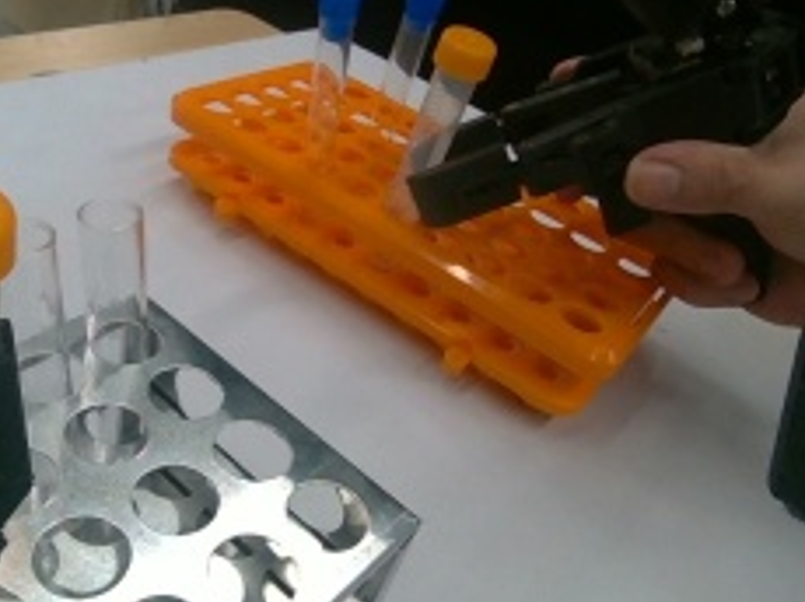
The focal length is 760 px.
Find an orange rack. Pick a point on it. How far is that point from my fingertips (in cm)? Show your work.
Where the fingertips would meet: pixel (385, 346), depth ≈ 11.2 cm
Orange rack: pixel (537, 299), depth ≈ 31.8 cm
Forward = object depth - fingertip depth = 31.8 - 11.2 = 20.6 cm
Right of the fingertips ≈ 8.2 cm
Down from the fingertips ≈ -1.6 cm
Total distance = sqrt(forward^2 + right^2 + down^2) = sqrt(20.6^2 + 8.2^2 + (-1.6)^2) = 22.2 cm
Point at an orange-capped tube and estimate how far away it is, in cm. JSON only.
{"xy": [463, 54], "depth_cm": 27.3}
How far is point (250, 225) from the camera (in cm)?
38.9
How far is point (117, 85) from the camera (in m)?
0.48
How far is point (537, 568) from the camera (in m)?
0.27
